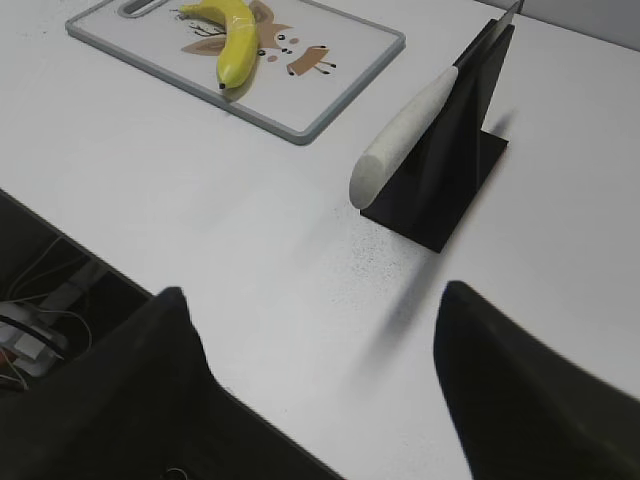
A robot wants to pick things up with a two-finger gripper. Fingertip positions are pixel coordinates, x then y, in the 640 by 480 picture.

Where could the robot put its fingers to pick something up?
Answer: [[385, 104], [452, 170]]

